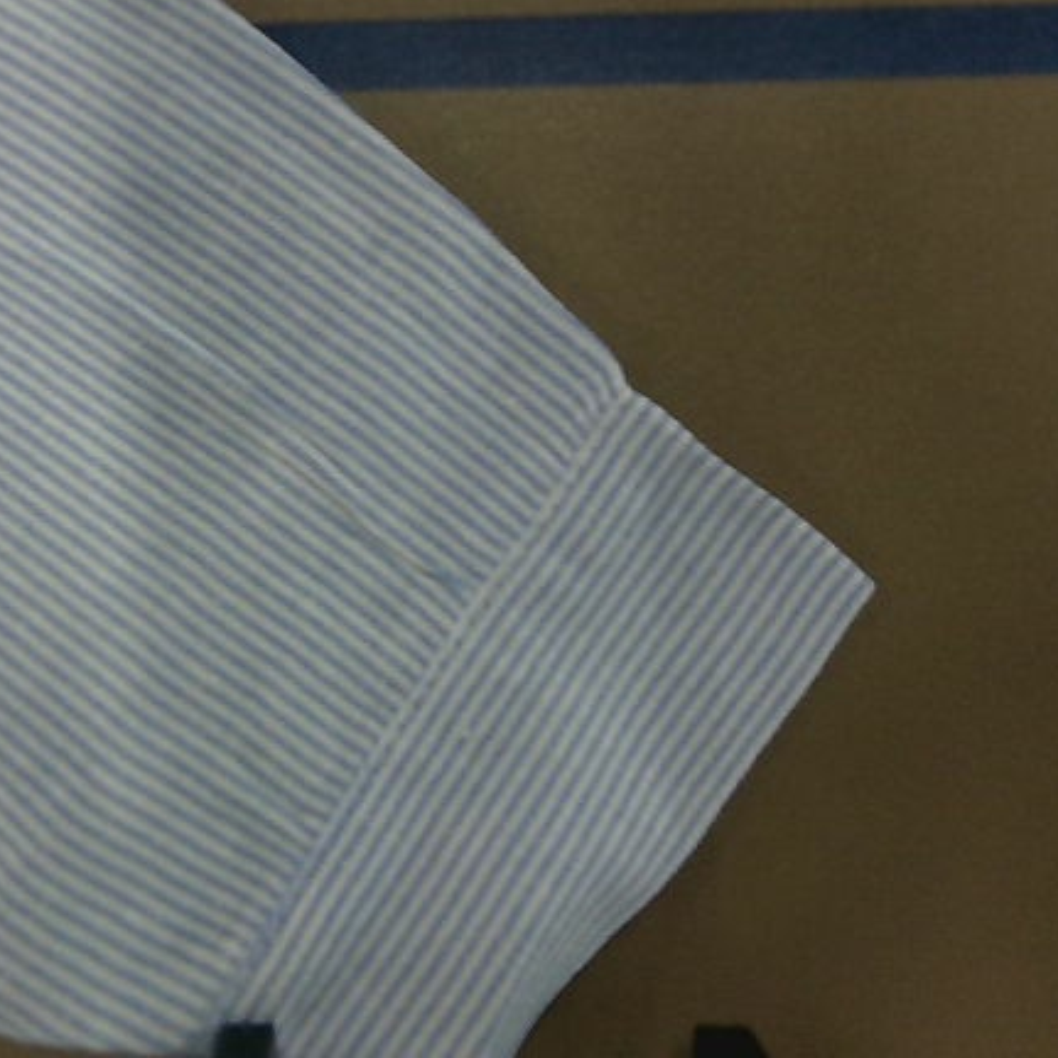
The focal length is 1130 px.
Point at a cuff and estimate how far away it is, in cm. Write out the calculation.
Pixel: (583, 693)
Endpoints: (418, 694), (670, 872)
Apparent size = √((670 − 418)² + (872 − 694)²) = 309 px
True size ≈ 4.2 cm
Distance = focal length × true size ÷ apparent size = 1130 × 4.2 ÷ 309 = 15.4 cm
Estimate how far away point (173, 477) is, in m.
0.162
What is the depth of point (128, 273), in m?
0.163
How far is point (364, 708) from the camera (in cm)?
15.9
